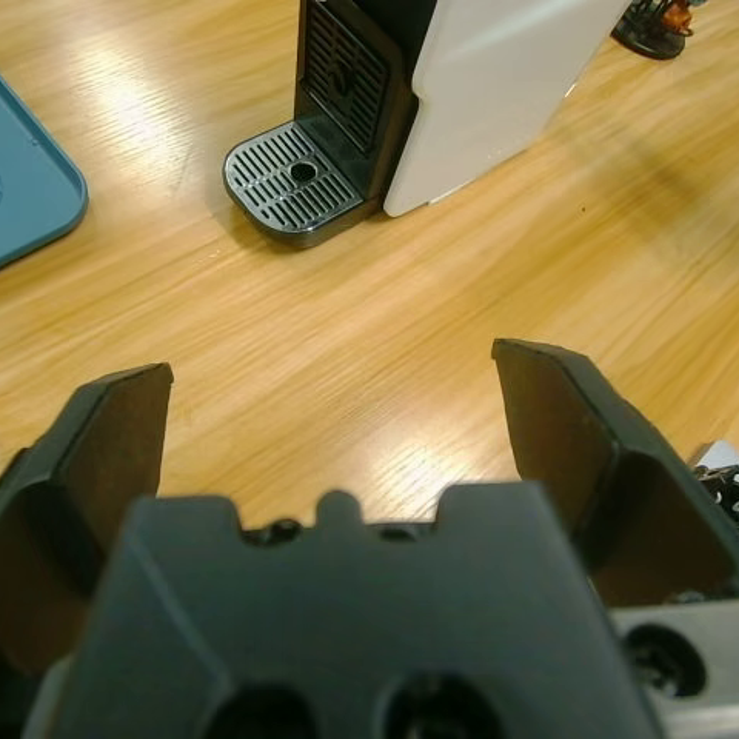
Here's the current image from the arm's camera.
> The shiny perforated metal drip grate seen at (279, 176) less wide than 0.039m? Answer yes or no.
No
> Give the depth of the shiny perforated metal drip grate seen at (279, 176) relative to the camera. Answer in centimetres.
About 31.3cm
